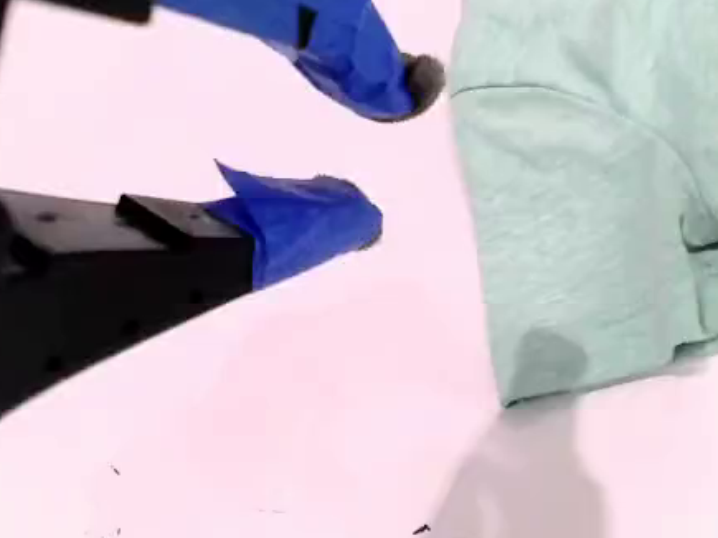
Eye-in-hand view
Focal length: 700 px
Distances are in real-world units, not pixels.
Input: How far is it from the spot at (444, 27) over to the spot at (259, 88)? Roughly is fine. Write numbers in words.
Output: Eighty-six millimetres.
Input: Say the depth of the spot at (436, 167). Roughly is fine. Write numbers in words.
Output: Two hundred one millimetres.
Input: depth of the spot at (259, 88)
Roughly is fine. Write numbers in words.
Output: Two hundred seventy millimetres.
Input: distance from camera to the spot at (444, 27)? Roughly is fine. Write numbers in words.
Output: Two hundred eleven millimetres.
Input: Which of the spot at (5, 444) or the spot at (101, 482) is the shorter distance from the camera?
Output: The spot at (101, 482).
